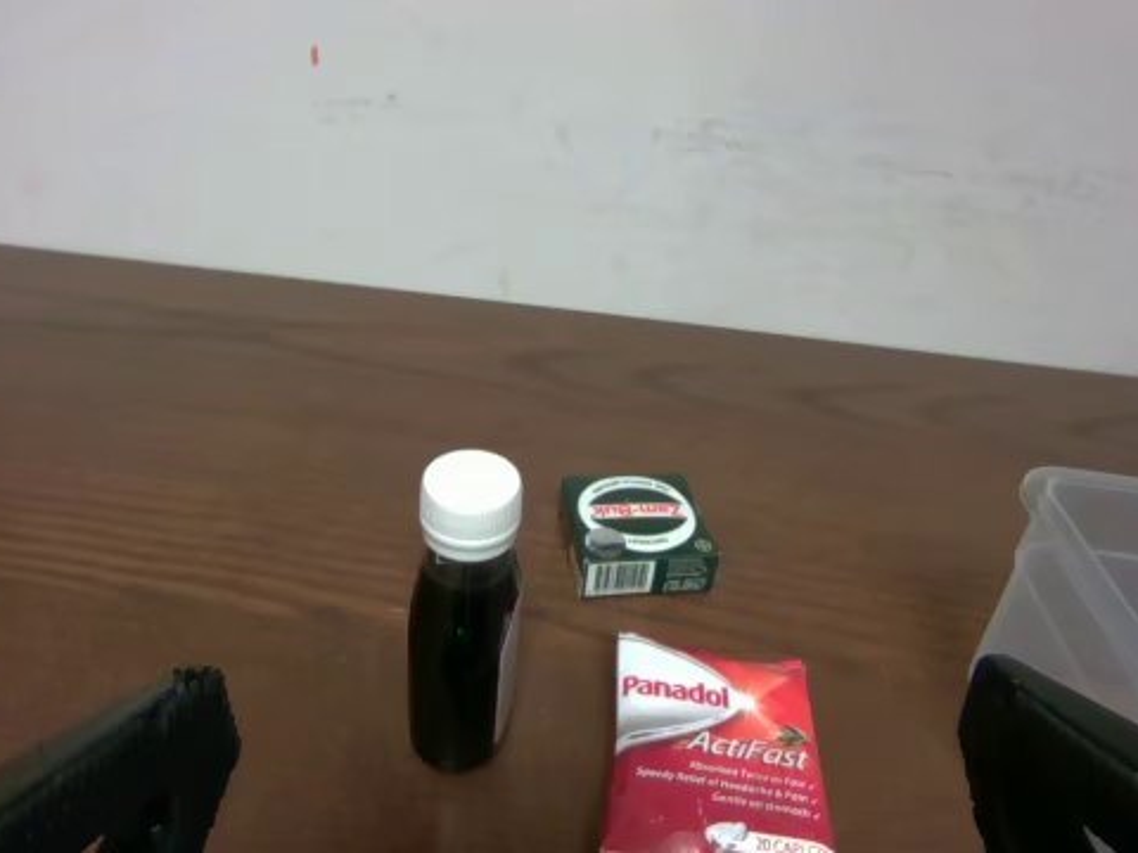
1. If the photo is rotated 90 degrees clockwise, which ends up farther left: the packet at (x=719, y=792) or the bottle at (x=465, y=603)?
The packet
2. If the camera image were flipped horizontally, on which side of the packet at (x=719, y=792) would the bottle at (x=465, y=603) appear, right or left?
Right
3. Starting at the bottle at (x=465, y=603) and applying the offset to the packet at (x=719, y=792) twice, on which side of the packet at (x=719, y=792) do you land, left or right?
Right
